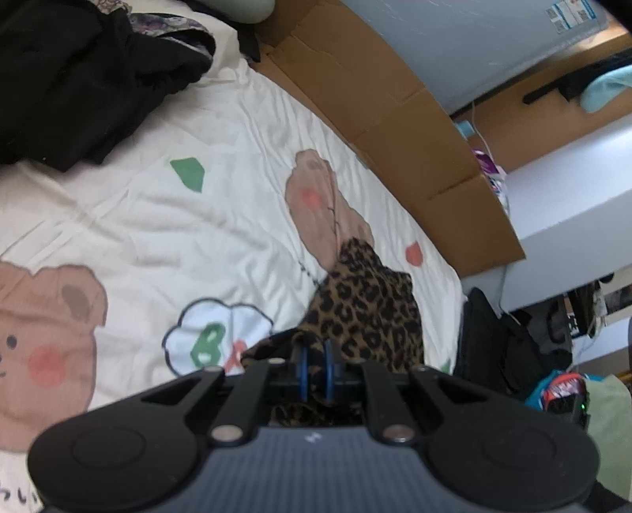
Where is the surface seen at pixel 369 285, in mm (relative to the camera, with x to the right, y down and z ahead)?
(69, 4, 363)

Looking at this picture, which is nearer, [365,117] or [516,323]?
[365,117]

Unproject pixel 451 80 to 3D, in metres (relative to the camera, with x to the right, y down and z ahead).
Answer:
(0.315, -0.464, 0.503)

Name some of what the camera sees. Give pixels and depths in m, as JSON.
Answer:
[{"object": "leopard-print garment", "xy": [367, 312], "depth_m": 0.350}]

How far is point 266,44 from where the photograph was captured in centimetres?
48.3

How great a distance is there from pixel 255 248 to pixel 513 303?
789mm

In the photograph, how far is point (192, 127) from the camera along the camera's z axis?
0.31m

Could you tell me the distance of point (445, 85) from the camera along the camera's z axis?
1.692 ft

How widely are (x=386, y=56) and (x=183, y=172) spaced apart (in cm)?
45.1

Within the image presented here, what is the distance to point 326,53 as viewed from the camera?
0.47 meters

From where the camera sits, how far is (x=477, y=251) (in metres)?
0.63

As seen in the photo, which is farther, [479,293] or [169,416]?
[479,293]

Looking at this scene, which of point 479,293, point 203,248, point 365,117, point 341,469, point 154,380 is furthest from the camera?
point 479,293

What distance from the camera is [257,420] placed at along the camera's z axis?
0.222ft

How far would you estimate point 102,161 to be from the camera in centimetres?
22.1

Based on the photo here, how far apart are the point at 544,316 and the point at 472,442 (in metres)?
1.18

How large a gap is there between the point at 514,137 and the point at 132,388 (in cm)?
107.2

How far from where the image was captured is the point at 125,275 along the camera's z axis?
22.4cm
